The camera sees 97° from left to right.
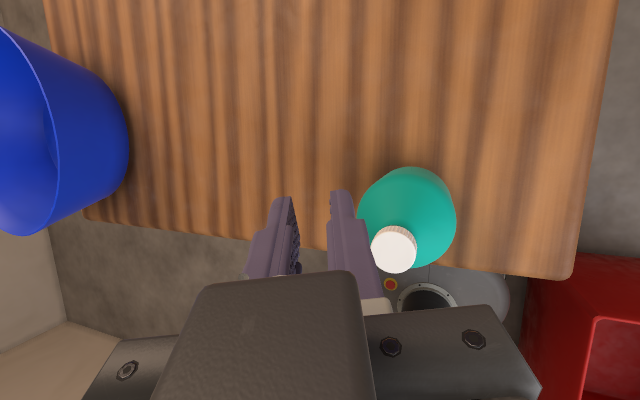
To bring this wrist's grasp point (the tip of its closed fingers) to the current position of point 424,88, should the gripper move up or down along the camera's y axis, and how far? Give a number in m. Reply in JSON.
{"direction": "up", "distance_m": 0.143}

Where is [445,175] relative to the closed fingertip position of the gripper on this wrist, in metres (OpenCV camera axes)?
(0.160, -0.039, 0.199)

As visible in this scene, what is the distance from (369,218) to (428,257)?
6.6 centimetres

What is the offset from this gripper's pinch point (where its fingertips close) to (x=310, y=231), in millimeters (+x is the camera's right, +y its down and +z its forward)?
(-12, 40, 284)

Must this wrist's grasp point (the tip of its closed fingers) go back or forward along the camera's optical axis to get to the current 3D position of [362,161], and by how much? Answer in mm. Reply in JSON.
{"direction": "forward", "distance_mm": 234}

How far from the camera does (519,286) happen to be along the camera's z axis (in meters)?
1.102

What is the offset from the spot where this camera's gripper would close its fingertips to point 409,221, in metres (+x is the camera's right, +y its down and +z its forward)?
(0.079, 0.010, 0.085)

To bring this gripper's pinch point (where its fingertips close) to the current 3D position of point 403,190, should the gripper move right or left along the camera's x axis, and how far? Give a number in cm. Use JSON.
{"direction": "right", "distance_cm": 8.1}

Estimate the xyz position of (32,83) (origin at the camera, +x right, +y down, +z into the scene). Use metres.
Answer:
(-0.569, -0.230, 0.566)

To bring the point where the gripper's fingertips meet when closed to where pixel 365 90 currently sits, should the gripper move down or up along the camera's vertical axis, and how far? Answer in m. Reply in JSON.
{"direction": "up", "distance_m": 0.151}

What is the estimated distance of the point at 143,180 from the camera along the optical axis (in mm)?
552

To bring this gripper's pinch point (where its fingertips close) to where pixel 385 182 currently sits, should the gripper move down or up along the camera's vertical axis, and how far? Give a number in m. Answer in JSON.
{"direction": "up", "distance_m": 0.025}

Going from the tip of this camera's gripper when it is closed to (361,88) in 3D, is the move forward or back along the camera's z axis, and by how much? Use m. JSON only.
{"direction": "forward", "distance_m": 0.216}

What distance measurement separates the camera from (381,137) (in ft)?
1.236

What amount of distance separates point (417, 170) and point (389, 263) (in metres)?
0.145

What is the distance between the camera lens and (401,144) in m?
0.369

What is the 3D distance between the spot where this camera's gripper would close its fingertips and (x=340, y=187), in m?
0.256

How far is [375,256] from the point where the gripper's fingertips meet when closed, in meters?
0.086

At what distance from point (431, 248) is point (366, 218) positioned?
0.212 ft

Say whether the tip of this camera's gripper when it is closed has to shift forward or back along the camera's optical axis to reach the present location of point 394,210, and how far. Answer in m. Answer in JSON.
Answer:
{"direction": "forward", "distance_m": 0.095}
